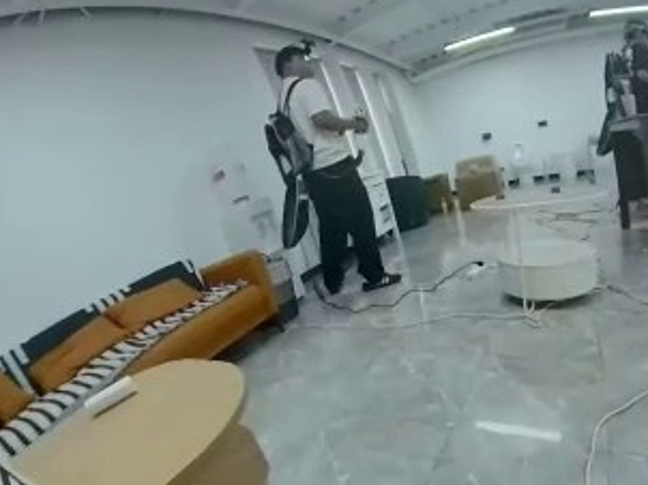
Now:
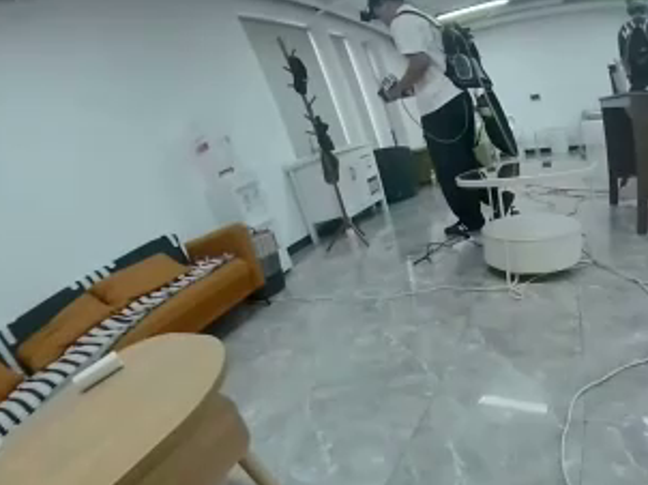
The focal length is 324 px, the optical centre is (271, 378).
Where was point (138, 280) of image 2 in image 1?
[152, 304]
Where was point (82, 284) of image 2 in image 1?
[97, 306]
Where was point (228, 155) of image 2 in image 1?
[243, 183]
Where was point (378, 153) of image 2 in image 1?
[390, 182]
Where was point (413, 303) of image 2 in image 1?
[428, 331]
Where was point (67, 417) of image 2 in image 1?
[79, 441]
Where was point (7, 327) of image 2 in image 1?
[20, 346]
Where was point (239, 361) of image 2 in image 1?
[254, 389]
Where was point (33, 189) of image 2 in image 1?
[51, 211]
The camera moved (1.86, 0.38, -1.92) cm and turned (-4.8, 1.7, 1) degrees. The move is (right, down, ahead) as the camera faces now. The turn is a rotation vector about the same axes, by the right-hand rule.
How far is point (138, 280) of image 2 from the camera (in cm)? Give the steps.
In image 1: (152, 304)
Lens distortion: too large to triangulate
Depth by eye ≈ 169.3 cm
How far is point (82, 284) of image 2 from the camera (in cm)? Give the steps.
In image 1: (97, 306)
Lens distortion: too large to triangulate
Depth by eye ≈ 170.3 cm
